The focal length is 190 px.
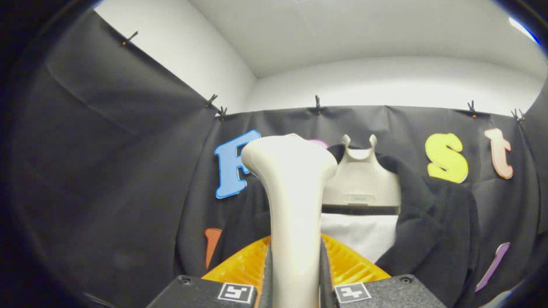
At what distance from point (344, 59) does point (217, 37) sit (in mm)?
1276

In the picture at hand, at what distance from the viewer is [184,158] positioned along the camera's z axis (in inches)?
34.47

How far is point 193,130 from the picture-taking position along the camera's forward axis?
95.8cm

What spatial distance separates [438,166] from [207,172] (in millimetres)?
1030

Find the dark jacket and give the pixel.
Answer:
[434, 222]

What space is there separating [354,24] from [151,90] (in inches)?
62.47

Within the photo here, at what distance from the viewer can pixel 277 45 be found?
5.124ft

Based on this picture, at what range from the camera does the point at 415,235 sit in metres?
0.146

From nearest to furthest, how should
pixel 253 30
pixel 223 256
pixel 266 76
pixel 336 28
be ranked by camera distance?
pixel 223 256
pixel 336 28
pixel 253 30
pixel 266 76

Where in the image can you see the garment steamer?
[294,228]

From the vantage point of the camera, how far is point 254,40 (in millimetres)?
1507

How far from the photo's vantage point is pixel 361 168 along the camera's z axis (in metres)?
0.255

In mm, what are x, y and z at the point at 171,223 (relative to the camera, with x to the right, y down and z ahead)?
(-486, 352, 712)

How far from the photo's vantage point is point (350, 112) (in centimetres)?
82.8

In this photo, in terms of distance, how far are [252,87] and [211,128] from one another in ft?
3.784

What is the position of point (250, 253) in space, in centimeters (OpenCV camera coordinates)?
(-1.8, 7.3, 10.5)

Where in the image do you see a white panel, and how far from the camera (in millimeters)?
(358, 236), 189 millimeters

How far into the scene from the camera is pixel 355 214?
0.692 feet

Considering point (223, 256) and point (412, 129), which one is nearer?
point (223, 256)

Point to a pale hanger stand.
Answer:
[359, 175]

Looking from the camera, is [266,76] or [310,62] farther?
[266,76]
